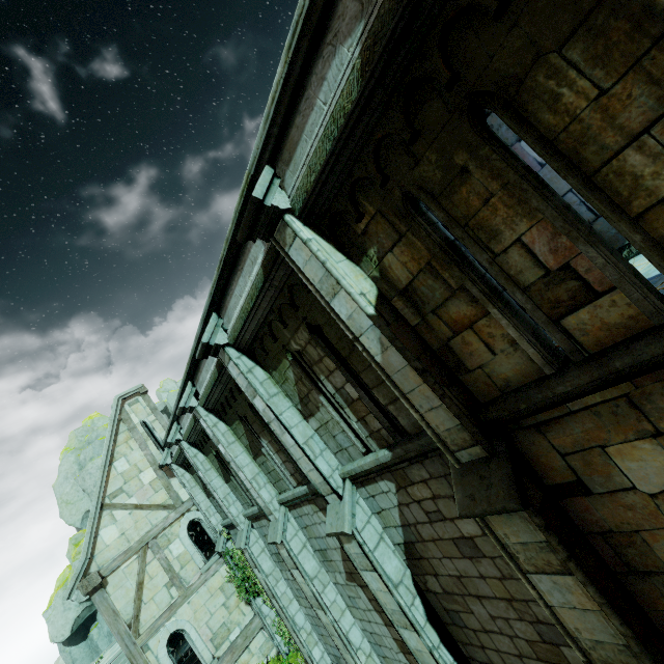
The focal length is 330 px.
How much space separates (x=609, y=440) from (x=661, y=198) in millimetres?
2229

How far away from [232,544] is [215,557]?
89.5 inches

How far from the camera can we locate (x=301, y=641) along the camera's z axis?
1088cm

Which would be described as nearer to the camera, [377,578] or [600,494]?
[600,494]

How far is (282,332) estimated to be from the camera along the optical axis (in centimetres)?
615

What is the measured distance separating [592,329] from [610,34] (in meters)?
2.23

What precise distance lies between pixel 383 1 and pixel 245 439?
9.21 meters

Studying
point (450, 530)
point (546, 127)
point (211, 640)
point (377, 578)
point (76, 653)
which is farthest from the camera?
point (76, 653)

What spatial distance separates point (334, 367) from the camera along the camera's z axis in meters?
5.57

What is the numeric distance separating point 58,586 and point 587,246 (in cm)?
3556

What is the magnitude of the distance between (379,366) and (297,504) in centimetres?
622

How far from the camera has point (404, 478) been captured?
550 cm

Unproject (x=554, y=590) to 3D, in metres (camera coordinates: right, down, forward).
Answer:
(2.44, 2.83, 3.63)

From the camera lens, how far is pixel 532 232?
10.1 ft

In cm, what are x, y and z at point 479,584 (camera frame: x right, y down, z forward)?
(228, 389, 511)

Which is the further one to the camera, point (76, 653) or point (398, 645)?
point (76, 653)

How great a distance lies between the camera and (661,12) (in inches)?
83.2

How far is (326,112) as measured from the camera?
12.0 ft

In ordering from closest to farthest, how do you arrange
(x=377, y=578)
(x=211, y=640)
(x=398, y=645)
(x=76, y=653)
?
(x=377, y=578), (x=398, y=645), (x=211, y=640), (x=76, y=653)

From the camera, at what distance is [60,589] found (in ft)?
75.9

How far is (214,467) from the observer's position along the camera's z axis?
1241cm

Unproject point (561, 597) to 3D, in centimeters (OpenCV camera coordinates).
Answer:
(249, 287, 360)

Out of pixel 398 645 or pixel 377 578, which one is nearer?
pixel 377 578
